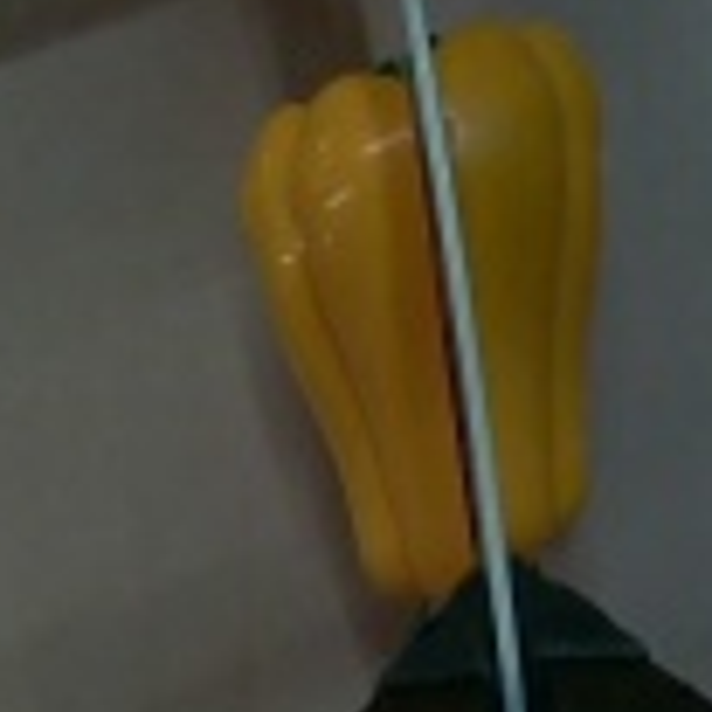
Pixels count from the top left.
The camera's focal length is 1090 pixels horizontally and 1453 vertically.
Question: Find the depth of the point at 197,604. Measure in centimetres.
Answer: Depth: 20.1 cm.

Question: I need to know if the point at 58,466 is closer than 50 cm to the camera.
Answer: Yes.

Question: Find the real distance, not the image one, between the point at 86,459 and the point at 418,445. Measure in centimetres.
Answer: Somewhere around 7.9 cm.

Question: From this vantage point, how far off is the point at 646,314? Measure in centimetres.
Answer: Depth: 19.1 cm.

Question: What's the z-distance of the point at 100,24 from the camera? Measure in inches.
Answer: I'd estimate 8.9 in.

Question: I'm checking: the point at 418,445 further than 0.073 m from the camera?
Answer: Yes.

